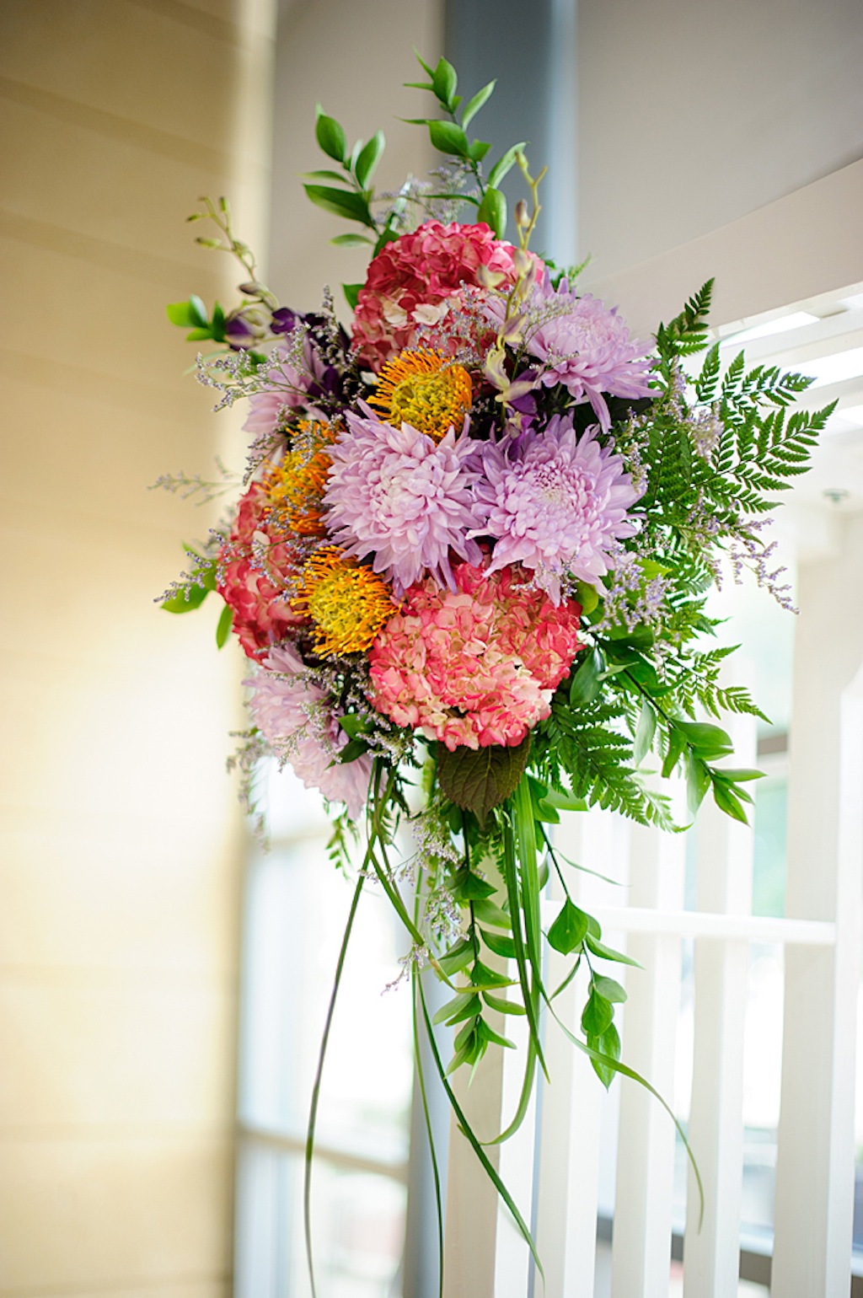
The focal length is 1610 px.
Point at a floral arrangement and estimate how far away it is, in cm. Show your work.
Location: (478, 569)
Opposite edges: (432, 69), (523, 1232)
Size in pixels = sqrt((523 - 432)**2 + (1232 - 69)**2) = 1167 px
Actual size ~ 76.7 cm
Depth = focal length * actual size / size in pixels = 1610 * 76.7 / 1167 = 105.8 cm
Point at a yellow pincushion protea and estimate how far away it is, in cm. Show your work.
Location: (304, 480)
Opposite edges: (296, 533), (314, 420)
Size in pixels = sqrt((314 - 296)**2 + (533 - 420)**2) = 114 px
Actual size ~ 7.9 cm
Depth = focal length * actual size / size in pixels = 1610 * 7.9 / 114 = 111.6 cm
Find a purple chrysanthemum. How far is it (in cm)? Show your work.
Location: (555, 504)
Opposite edges: (531, 431), (583, 581)
Size in pixels = sqrt((583 - 531)**2 + (581 - 431)**2) = 159 px
Actual size ~ 9.7 cm
Depth = focal length * actual size / size in pixels = 1610 * 9.7 / 159 = 98.2 cm
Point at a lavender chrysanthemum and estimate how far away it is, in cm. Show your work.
Location: (403, 499)
Opposite edges: (348, 415), (452, 588)
Size in pixels = sqrt((452 - 348)**2 + (588 - 415)**2) = 202 px
Actual size ~ 12.6 cm
Depth = focal length * actual size / size in pixels = 1610 * 12.6 / 202 = 100.4 cm
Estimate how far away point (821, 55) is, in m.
1.219
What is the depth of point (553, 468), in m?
1.003
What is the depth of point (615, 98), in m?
1.437
